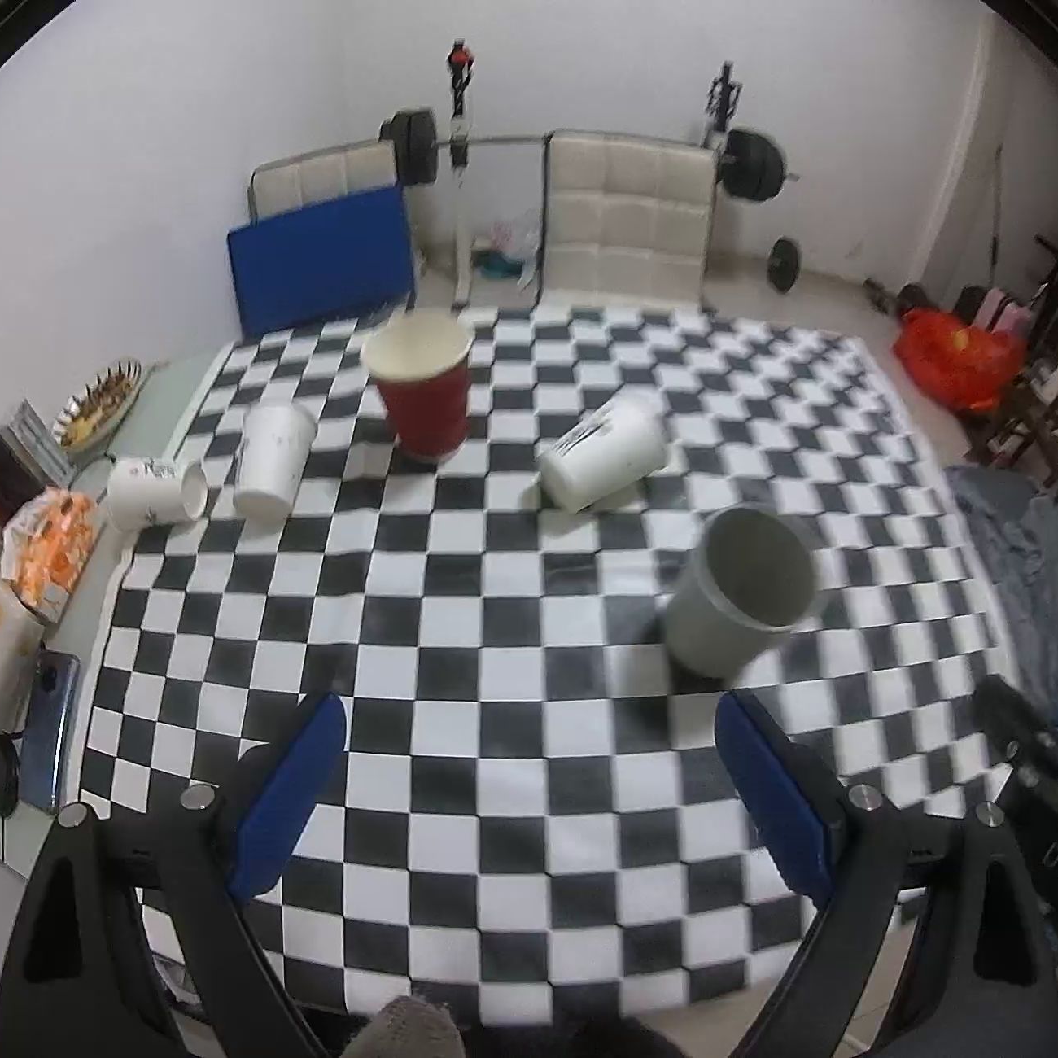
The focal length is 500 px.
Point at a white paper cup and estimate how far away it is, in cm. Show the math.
Position in the image: (615, 446)
Opposite edges: (584, 418), (620, 488)
Size in pixels = √((620 - 584)² + (488 - 418)²) = 79 px
Physical size ≈ 6.0 cm
Distance = focal length · physical size / size in pixels = 500 · 6.0 / 79 = 38.0 cm
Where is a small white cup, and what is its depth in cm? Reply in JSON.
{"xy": [146, 490], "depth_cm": 34.8}
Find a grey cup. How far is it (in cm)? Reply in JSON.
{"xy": [747, 582], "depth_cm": 30.9}
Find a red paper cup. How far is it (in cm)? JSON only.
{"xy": [417, 358], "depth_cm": 34.4}
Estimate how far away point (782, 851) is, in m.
0.072
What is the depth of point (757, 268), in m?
2.067
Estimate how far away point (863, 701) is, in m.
0.311
